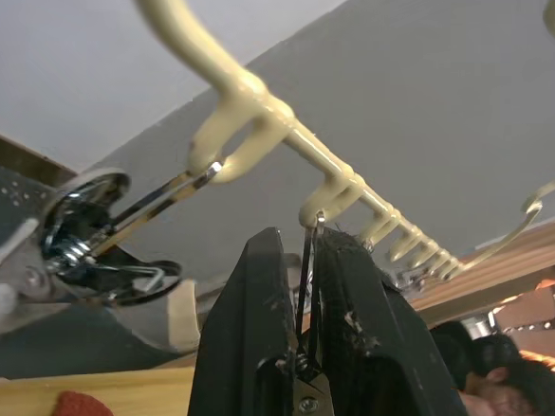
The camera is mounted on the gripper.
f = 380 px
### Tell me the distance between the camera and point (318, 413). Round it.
3in.

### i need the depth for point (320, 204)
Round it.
4in.

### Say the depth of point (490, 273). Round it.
18in.

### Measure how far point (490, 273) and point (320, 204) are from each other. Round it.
18in.

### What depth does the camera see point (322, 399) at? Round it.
3in.

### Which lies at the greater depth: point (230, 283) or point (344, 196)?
Point (344, 196).

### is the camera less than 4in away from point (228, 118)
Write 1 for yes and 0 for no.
1

